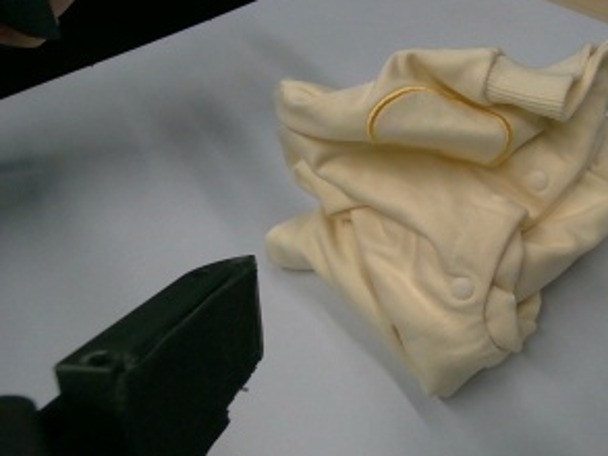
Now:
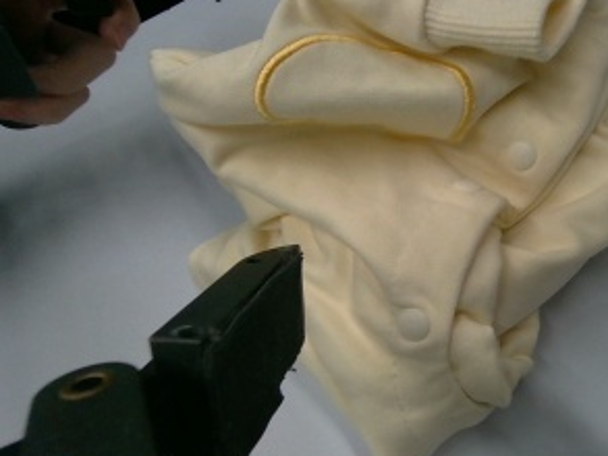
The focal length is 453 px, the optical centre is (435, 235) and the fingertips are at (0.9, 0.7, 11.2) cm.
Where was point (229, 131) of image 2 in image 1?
[332, 143]
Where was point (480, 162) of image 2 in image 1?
[506, 182]
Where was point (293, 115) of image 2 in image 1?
[389, 138]
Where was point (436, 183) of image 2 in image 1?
[479, 194]
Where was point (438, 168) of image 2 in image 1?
[478, 184]
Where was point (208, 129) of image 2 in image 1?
[316, 140]
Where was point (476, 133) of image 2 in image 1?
[507, 162]
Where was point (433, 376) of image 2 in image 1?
[472, 325]
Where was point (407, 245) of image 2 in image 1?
[462, 234]
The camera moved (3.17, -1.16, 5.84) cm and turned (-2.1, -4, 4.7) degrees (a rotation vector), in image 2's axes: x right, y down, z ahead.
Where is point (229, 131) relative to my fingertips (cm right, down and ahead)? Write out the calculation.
Match in image 1: (332, 143)
Lens distortion: small
With the camera's turn undone = (332, 143) rotated by (2.1, 4, -4.7) degrees = (356, 134)
Disparity in x = 356 - 229 = 127 px
Pixels from centre = 356 - 435 = -79 px
Depth = (focal length * move right - pixels from centre * move ahead) / disparity = (453 * 3.17 - (-79) * 5.84) / 127 = (1436.01 - (-461.36)) / 127 = 1897.37 / 127 = 14.9 cm
Right of the camera = (x - centre x) * depth / focal length = (229 - 435) * 14.9 / 453 = -6.8 cm
Down from the camera = (y - centre y) * depth / focal length = (131 - 235) * 14.9 / 453 = -3.4 cm
Offset = (right, down, depth) - fingertips = (-6.8, -3.4, 14.9) - (0.9, 0.7, 11.2) = (-7.7, -4.1, 3.7) cm
Is that point where the fingertips would close? no
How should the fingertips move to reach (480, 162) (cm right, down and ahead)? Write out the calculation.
Match in image 1: (506, 182)
Lens distortion: small
With the camera's turn undone = (506, 182) rotated by (2.1, 4, -4.7) degrees = (534, 157)
Disparity in x = 534 - 480 = 54 px
Pixels from centre = 534 - 435 = 99 px
Depth = (focal length * move right - pixels from centre * move ahead) / disparity = (453 * 3.17 - 99 * 5.84) / 54 = (1436.01 - 578.16) / 54 = 857.85 / 54 = 15.9 cm
Right of the camera = (x - centre x) * depth / focal length = (480 - 435) * 15.9 / 453 = 1.6 cm
Down from the camera = (y - centre y) * depth / focal length = (162 - 235) * 15.9 / 453 = -2.6 cm
Offset = (right, down, depth) - fingertips = (1.6, -2.6, 15.9) - (0.9, 0.7, 11.2) = (0.7, -3.3, 4.7) cm
Is that point where the fingertips would close? no
